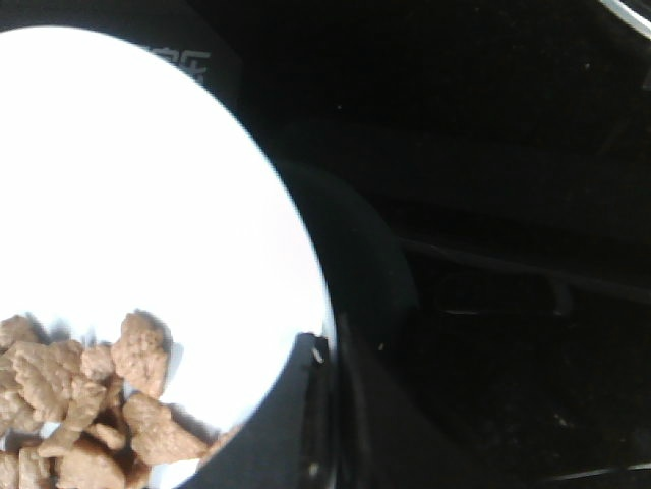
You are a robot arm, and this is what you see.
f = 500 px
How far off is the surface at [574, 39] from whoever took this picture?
158mm
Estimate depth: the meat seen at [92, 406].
137mm
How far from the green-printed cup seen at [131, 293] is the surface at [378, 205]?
green-printed cup not visible
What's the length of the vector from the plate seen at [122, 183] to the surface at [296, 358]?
77mm
